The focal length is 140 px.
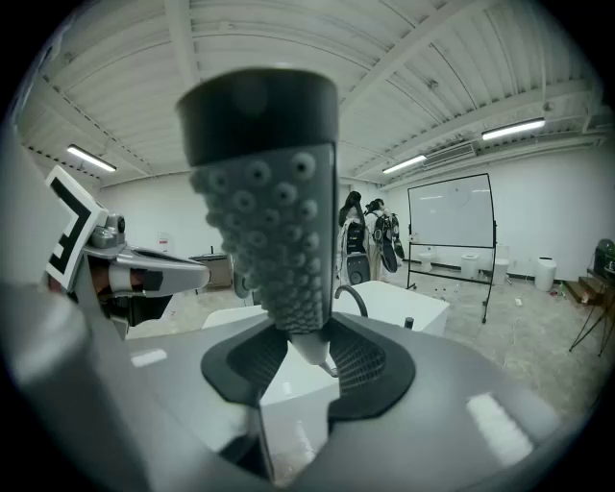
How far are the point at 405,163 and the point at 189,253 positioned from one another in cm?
500.8

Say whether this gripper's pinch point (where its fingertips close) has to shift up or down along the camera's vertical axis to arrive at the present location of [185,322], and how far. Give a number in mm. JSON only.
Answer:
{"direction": "down", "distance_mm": 1009}

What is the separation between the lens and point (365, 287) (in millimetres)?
1173

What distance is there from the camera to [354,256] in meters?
1.57

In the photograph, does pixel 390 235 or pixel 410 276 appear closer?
pixel 390 235

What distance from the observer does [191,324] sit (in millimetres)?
1429

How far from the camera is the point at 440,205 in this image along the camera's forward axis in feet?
4.94

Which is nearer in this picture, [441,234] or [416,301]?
[416,301]

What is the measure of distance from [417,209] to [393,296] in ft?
5.07

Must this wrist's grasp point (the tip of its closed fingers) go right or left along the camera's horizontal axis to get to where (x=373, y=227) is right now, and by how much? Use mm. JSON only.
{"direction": "right", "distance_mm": 866}

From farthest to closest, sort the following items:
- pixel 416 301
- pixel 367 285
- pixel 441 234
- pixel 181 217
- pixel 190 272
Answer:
1. pixel 181 217
2. pixel 441 234
3. pixel 367 285
4. pixel 416 301
5. pixel 190 272

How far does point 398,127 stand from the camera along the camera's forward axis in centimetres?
186.1

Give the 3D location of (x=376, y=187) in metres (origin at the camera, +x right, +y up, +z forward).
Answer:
(2.156, 1.813, 4.386)

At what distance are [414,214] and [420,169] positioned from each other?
2.26m

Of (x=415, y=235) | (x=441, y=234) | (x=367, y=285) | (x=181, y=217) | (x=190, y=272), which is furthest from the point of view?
(x=181, y=217)

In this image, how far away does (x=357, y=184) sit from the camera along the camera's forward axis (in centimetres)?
412.6

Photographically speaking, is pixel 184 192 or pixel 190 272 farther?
pixel 184 192

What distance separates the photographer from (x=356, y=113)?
5.492ft

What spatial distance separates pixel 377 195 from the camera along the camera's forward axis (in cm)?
441.6

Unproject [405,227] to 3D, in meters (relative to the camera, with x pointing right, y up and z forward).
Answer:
(2.786, 0.458, 3.801)

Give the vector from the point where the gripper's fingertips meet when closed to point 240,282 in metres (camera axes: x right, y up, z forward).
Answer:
(-0.669, -0.326, 1.197)

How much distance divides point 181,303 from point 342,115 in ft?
12.57

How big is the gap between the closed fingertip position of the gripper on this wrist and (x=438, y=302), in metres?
1.11

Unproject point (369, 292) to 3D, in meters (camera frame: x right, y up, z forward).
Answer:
(0.467, -0.395, 1.076)

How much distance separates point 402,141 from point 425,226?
1.86m

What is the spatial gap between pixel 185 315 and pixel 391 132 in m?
4.47

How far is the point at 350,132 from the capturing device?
2133 millimetres
